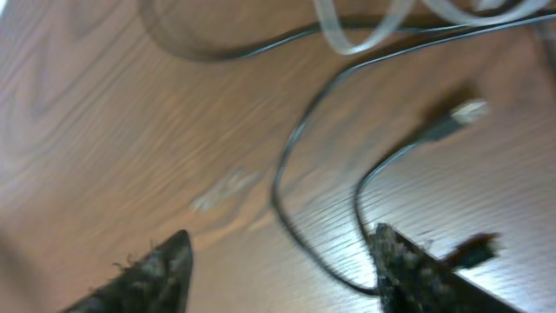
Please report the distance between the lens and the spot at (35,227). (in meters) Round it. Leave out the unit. 0.43
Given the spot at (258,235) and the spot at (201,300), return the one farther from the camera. spot at (201,300)
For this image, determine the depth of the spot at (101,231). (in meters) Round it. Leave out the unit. 0.36
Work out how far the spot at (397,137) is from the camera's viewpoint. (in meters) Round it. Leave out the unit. 0.19
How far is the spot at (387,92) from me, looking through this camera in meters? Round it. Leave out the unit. 0.18
